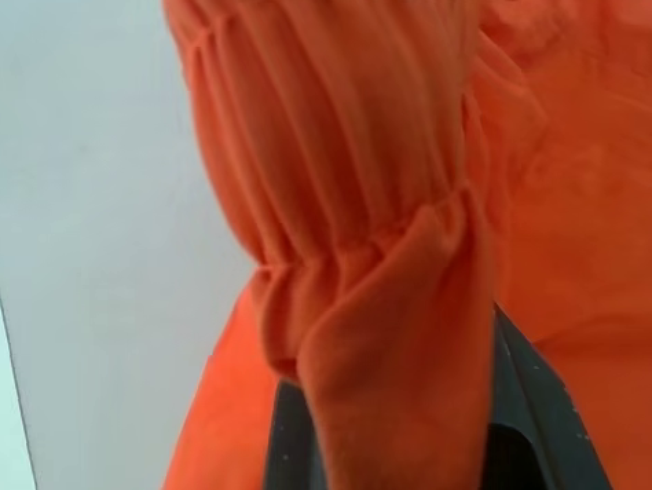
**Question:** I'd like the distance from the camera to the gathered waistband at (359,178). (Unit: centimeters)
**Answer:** 6.3 centimeters.

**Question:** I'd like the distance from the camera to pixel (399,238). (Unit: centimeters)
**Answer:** 6.4 centimeters.

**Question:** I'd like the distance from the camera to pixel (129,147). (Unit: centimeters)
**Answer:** 30.4 centimeters.

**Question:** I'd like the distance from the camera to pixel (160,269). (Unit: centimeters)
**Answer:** 27.3 centimeters.

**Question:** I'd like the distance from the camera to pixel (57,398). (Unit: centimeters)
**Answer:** 26.9 centimeters.

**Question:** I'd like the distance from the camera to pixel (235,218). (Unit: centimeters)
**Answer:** 6.8 centimeters.

